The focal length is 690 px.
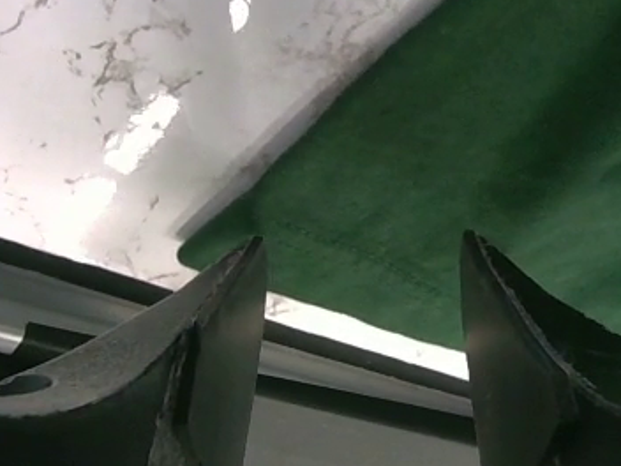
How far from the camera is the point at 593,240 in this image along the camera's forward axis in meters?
0.169

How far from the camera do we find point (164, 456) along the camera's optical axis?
80mm

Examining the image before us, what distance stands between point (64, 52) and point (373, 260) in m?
0.085

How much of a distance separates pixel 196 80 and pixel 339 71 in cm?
2.7

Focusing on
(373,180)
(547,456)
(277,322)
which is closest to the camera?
(547,456)

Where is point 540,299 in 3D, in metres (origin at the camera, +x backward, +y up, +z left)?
(-0.104, -0.010, -0.035)

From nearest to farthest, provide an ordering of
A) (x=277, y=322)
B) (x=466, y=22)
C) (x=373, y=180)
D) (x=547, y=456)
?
(x=547, y=456), (x=466, y=22), (x=373, y=180), (x=277, y=322)

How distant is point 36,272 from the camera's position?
0.574 feet

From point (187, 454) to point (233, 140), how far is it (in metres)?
0.070

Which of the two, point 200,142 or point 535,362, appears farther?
point 200,142

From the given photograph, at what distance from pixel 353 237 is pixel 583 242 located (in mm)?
59

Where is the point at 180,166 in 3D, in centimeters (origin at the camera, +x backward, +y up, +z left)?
(-14.7, 1.4, 2.7)

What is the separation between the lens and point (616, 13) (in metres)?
0.121

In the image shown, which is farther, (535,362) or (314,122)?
(314,122)

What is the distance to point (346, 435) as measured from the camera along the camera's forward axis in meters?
0.254

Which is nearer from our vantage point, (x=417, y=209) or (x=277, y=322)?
(x=417, y=209)

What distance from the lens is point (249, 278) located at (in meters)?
0.128

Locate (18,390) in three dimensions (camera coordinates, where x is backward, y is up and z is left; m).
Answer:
(-0.073, -0.016, 0.029)

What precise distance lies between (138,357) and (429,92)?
7.7 centimetres

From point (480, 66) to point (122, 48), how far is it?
0.066 metres

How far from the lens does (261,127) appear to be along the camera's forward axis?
14.0 cm

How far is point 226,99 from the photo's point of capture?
134mm

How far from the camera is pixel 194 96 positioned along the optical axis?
132mm
